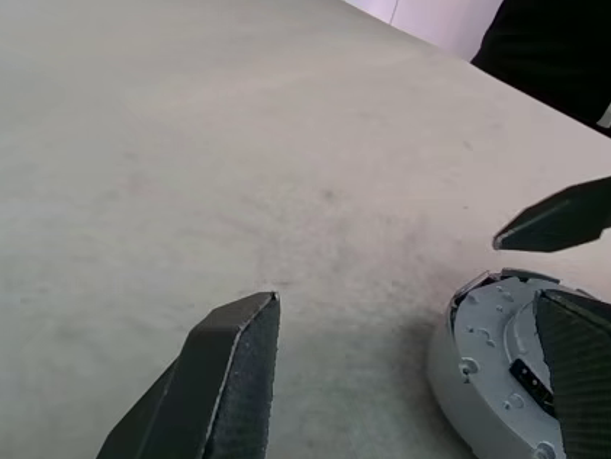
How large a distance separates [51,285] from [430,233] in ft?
0.57

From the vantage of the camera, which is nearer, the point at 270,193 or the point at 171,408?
the point at 171,408

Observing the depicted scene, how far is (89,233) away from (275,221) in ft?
0.26

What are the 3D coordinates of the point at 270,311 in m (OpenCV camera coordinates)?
(-0.006, 0.014, 0.098)

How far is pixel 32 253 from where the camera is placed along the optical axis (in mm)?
212

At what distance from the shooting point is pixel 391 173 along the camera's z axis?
325mm

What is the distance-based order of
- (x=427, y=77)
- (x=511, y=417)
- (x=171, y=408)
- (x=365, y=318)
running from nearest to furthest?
(x=171, y=408) < (x=511, y=417) < (x=365, y=318) < (x=427, y=77)

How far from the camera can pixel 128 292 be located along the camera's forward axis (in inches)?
8.16

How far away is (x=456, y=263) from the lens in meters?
0.27

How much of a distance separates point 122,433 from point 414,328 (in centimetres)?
17.2

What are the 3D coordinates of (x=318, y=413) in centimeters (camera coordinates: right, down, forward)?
(0.4, 6.0, 18.2)

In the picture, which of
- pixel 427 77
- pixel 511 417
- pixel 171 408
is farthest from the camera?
pixel 427 77

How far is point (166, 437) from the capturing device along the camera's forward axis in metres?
0.06

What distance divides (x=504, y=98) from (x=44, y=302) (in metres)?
0.43

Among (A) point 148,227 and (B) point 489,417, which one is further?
(A) point 148,227

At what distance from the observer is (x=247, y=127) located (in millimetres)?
328

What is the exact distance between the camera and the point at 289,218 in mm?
265

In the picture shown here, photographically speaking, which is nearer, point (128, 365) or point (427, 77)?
point (128, 365)

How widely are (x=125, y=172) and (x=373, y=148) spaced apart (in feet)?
0.49

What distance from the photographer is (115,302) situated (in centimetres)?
20.2

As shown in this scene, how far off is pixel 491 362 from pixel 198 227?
133 mm

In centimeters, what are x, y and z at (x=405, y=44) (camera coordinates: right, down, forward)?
(9.8, -18.0, 55.2)

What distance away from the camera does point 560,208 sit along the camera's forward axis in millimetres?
206
